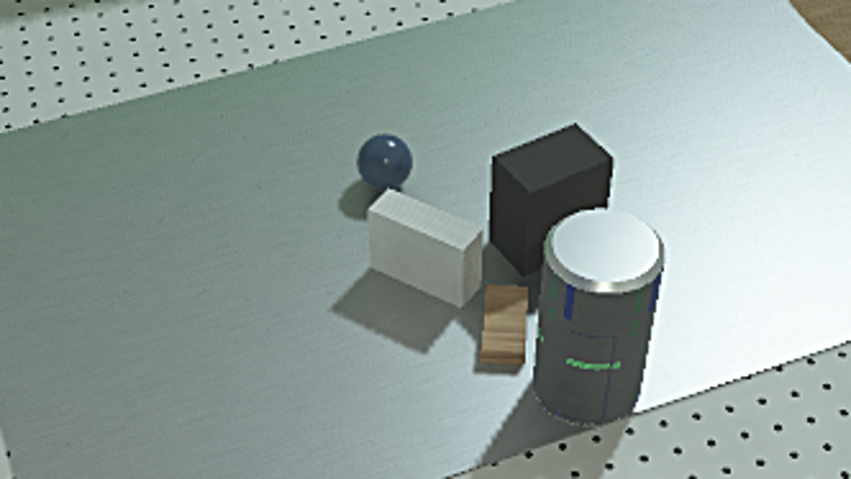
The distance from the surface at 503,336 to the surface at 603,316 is 0.12 metres.
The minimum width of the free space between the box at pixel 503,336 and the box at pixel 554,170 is 0.02 metres.
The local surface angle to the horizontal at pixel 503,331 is 0 degrees.
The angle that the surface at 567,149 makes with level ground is 0 degrees.
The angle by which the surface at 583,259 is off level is 1 degree.
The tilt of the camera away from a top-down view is 47 degrees.
